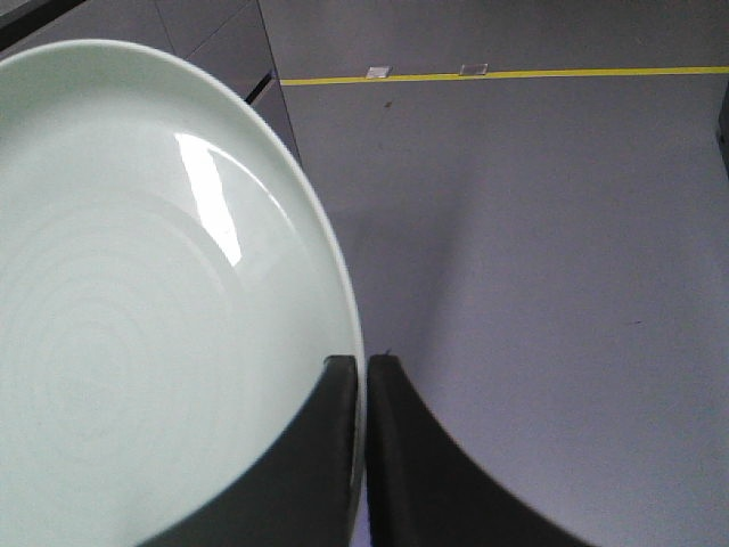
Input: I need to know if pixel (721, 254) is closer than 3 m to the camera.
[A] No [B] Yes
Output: [B]
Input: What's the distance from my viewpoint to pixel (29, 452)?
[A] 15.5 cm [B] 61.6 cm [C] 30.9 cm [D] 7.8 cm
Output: [A]
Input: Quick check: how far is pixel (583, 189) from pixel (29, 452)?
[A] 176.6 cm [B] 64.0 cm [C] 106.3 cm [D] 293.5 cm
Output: [A]
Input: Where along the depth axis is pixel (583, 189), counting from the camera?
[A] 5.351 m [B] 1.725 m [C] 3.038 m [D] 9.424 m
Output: [B]
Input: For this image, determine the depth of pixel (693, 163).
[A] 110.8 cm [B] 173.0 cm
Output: [B]
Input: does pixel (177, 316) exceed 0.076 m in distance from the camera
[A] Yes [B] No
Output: [A]
